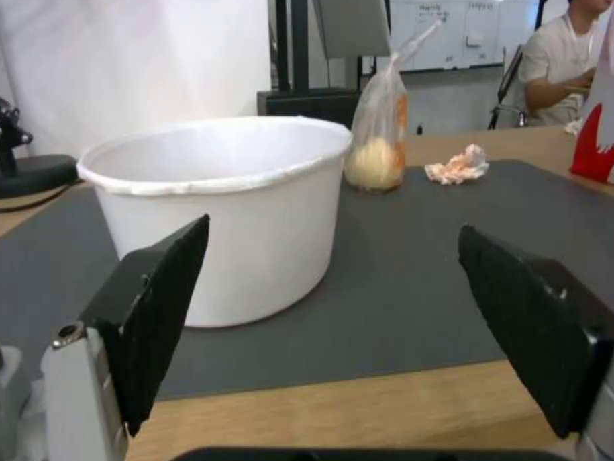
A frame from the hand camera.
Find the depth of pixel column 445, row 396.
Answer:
19.0 centimeters.
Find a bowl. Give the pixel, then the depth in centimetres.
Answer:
column 221, row 208, 19.4 centimeters
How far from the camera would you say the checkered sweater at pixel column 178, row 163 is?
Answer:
No checkered sweater visible.
